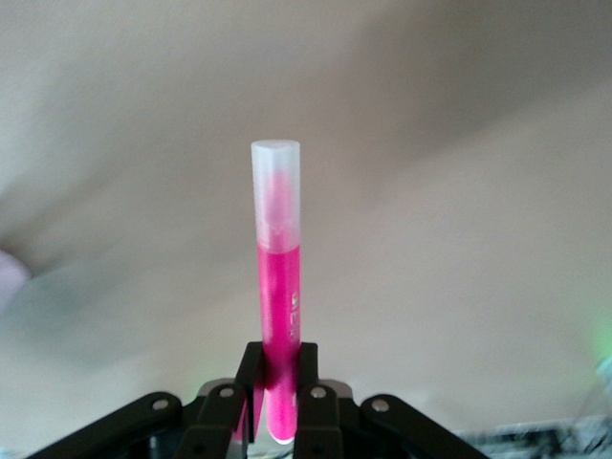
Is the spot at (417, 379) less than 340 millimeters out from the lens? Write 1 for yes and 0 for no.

0

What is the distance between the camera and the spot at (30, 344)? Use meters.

Approximately 0.531 meters.

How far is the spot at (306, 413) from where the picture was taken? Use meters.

The camera is 0.107 meters from the spot at (306, 413).

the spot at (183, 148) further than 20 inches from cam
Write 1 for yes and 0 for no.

0

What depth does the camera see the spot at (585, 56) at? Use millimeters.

Around 198 millimeters.

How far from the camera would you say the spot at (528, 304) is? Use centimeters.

Roughly 37.5 centimeters.

